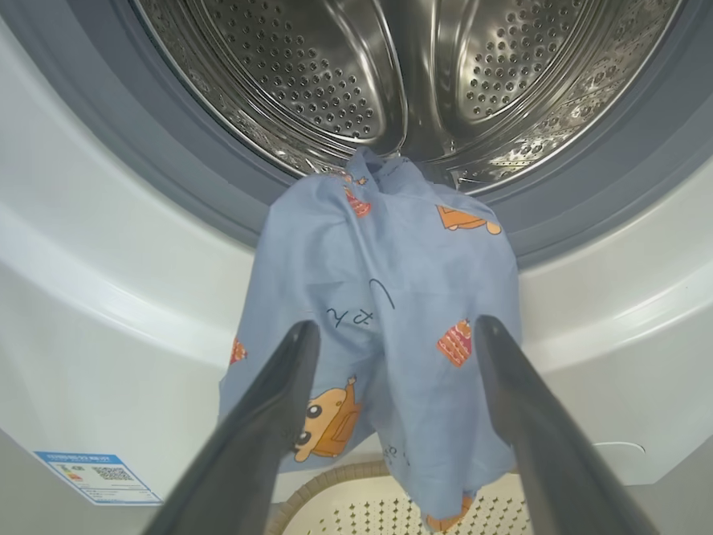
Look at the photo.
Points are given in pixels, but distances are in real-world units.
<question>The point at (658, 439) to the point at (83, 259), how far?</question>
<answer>436 mm</answer>
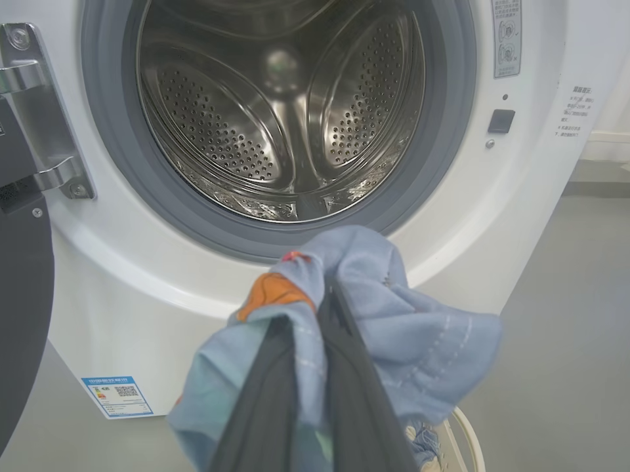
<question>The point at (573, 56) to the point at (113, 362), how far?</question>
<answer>576 mm</answer>
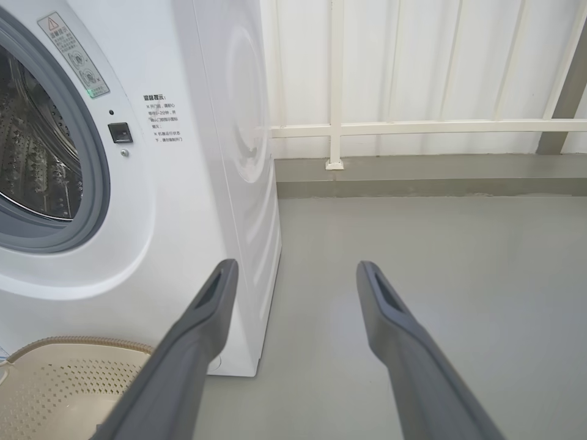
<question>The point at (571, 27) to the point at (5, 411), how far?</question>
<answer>1691 mm</answer>
